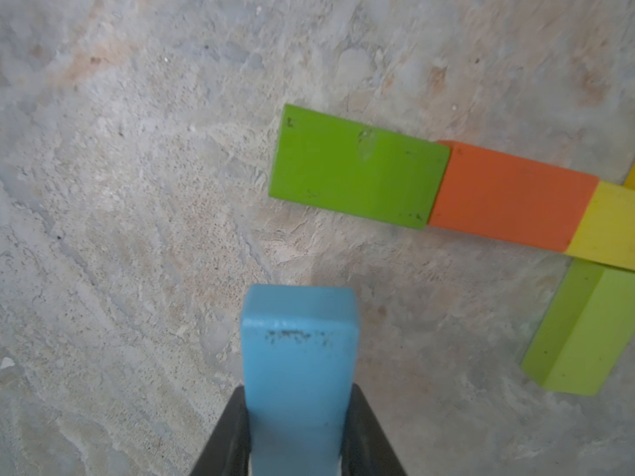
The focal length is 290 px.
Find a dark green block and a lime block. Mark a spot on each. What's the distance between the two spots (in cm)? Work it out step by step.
Dark green block: pixel (356, 166), depth ≈ 10.6 cm
Lime block: pixel (589, 329), depth ≈ 13.6 cm
Gap in the image plane ≈ 13.2 cm
Depth gap = 13.6 - 10.6 = 3.0 cm
Total distance = √(gap in the image plane² + depth gap²) = √(13.2² + 3.0²) = 13.5 cm
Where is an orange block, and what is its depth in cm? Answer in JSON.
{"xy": [513, 195], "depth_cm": 11.1}
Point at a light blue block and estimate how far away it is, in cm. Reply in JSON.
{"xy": [297, 360], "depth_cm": 7.4}
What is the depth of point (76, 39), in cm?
10.2
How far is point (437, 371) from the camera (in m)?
0.16
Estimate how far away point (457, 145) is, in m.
0.10
